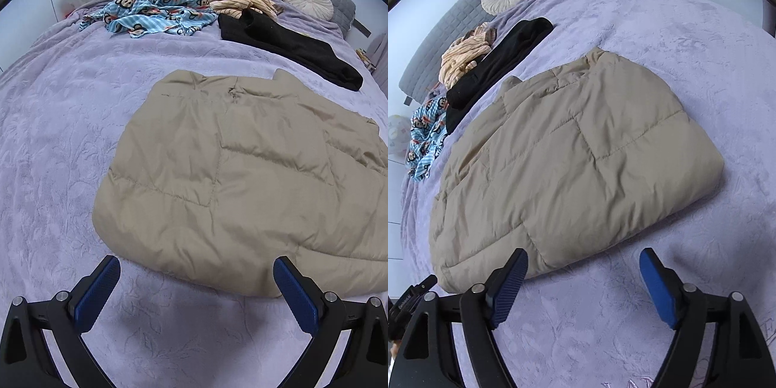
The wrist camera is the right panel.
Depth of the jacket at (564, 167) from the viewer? 15.3 cm, roughly.
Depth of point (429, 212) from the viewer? 48.4 cm, roughly.
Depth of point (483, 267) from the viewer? 17.1 cm, roughly.
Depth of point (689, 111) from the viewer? 17.0 cm, roughly.
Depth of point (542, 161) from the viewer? 16.5 cm, roughly.
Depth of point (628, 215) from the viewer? 12.6 cm, roughly.
